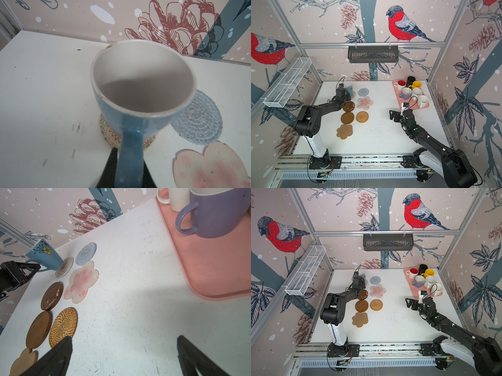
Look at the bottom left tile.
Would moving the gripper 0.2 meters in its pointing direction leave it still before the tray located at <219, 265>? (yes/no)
no
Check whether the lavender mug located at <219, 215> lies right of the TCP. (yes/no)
yes
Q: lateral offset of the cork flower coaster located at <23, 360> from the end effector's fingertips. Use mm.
left: 306 millimeters
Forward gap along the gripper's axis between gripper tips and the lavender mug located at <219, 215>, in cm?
13.3 centimeters
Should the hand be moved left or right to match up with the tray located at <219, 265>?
right
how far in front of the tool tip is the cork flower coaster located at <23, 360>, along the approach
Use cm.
12.5 centimeters
